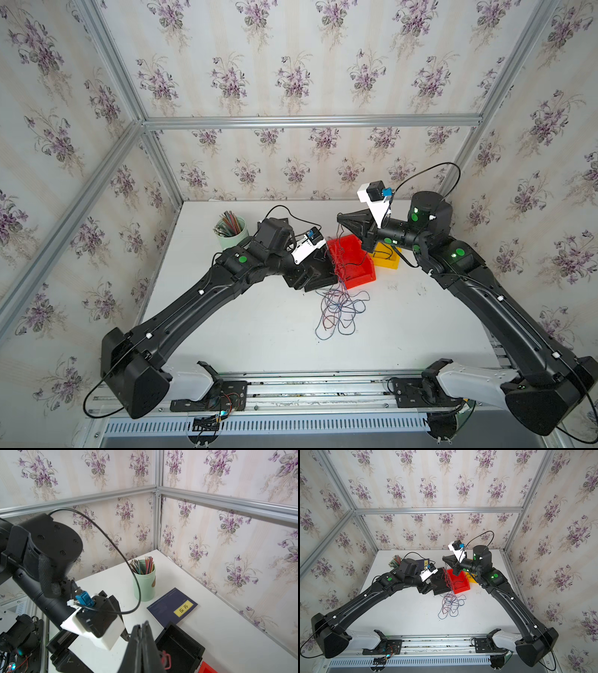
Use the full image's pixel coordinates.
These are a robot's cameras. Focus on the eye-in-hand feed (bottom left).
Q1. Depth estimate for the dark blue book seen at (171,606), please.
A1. 56.3cm

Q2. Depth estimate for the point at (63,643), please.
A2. 16.1cm

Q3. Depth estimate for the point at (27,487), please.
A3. 45.1cm

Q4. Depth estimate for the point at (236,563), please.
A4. 54.4cm

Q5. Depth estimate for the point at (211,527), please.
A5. 59.1cm

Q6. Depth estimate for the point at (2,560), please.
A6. 14.8cm

